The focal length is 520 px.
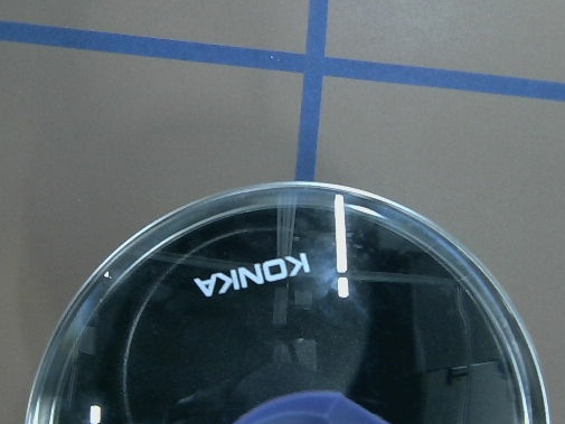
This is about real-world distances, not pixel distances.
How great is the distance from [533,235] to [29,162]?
0.262 m

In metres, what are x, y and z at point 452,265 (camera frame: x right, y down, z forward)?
(0.066, 0.021, 0.206)

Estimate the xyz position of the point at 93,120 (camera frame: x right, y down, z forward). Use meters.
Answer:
(-0.096, -0.047, 0.259)

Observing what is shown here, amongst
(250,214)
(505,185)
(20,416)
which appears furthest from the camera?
(505,185)

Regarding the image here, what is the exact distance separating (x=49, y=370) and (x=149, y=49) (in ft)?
0.531

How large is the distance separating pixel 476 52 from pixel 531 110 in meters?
0.043

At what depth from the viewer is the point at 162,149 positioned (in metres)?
0.262

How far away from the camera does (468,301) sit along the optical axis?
0.208 metres

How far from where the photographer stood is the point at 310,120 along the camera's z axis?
0.885 feet

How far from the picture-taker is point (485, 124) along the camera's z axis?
279mm

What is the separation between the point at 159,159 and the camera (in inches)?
10.29

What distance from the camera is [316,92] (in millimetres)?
271

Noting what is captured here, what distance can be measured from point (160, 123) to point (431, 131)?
14.1cm

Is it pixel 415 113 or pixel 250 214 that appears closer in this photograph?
pixel 250 214

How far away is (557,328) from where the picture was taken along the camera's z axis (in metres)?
0.278

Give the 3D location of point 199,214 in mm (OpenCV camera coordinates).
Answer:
(-31, 1, 195)

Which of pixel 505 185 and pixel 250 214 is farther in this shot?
pixel 505 185

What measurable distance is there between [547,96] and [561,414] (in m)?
0.167

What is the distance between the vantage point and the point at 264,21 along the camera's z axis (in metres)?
0.269

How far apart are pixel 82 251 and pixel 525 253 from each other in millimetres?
228

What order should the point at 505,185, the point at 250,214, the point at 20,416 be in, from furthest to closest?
the point at 505,185
the point at 20,416
the point at 250,214

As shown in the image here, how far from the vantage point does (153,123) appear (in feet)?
0.859

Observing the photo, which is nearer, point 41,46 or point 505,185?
point 41,46
